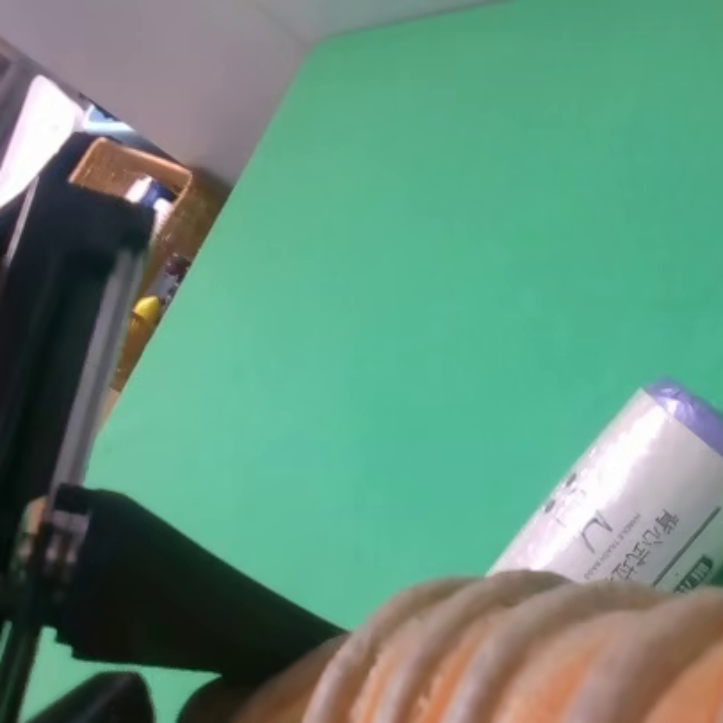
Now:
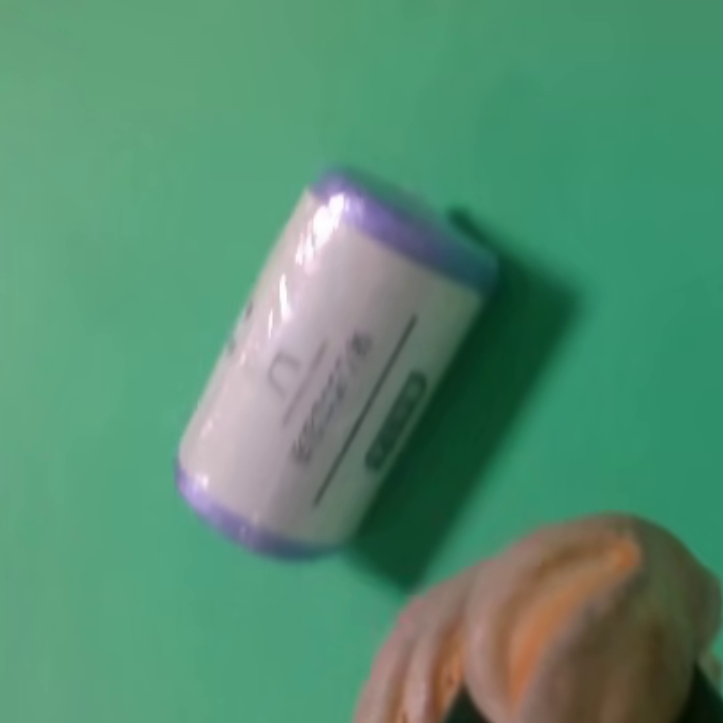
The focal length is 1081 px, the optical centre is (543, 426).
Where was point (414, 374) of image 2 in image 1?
[704, 556]
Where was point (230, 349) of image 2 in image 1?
[550, 507]
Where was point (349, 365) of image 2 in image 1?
[655, 539]
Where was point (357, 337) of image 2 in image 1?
[666, 516]
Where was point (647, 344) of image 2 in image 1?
out of view
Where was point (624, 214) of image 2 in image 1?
out of view
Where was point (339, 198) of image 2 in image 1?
[672, 399]
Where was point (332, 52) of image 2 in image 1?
[650, 292]
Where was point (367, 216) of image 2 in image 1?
[695, 416]
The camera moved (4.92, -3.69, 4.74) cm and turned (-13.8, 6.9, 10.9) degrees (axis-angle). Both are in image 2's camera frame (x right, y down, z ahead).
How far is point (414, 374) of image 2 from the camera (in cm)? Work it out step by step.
In image 1: (704, 556)
Lens distortion: small
Corrected for the turn = (704, 556) rotated by (13.8, -6.9, -10.9) degrees = (570, 275)
Disparity in x = 570 - 414 = 156 px
Pixels from centre = 570 - 543 = 27 px
Depth = (focal length * move right - pixels from centre * move ahead) / disparity = (1081 * 4.92 - 27 * 4.74) / 156 = (5318.52 - 127.98) / 156 = 5190.54 / 156 = 33.3 cm
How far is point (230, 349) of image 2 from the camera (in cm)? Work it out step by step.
In image 1: (550, 507)
Lens distortion: small
Corrected for the turn = (550, 507) rotated by (13.8, -6.9, -10.9) degrees = (409, 256)
Disparity in x = 409 - 230 = 179 px
Pixels from centre = 409 - 543 = -134 px
Depth = (focal length * move right - pixels from centre * move ahead) / disparity = (1081 * 4.92 - (-134) * 4.74) / 179 = (5318.52 - (-635.16)) / 179 = 5953.68 / 179 = 33.3 cm
